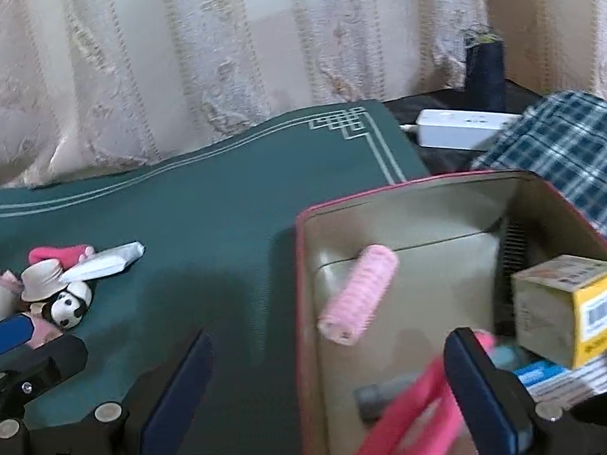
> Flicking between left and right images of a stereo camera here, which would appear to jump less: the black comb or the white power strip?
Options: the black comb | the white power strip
the white power strip
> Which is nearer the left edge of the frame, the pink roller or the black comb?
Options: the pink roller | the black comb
the pink roller
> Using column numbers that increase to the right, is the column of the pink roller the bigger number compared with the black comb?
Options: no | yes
no
